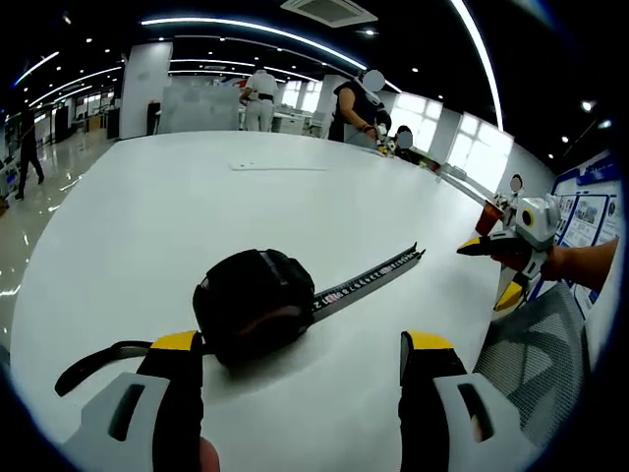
How far is the case at pixel (257, 304) from the point at (226, 223), in cm? A rough figure will do.
Answer:
21cm.
How far is the point at (177, 283) from the point at (455, 346), in cm? A rough figure will do.
Answer:
33cm.
How far is the point at (172, 117) from the point at (154, 217), in cm? A rough figure will do.
Answer:
87cm.
How far is the point at (401, 206) from the point at (211, 240), in cm? A rough figure will do.
Answer:
50cm.
I'd like to know which is nearer the camera: the point at (172, 117) or the case at pixel (257, 304).
Answer:
The case at pixel (257, 304).
Is it the point at (401, 206) or the point at (226, 223) that's closer to the camera?
Answer:
The point at (226, 223).
Distance of the point at (154, 217) from the lens, in cm? A rough figure will do.
Answer:
25cm.
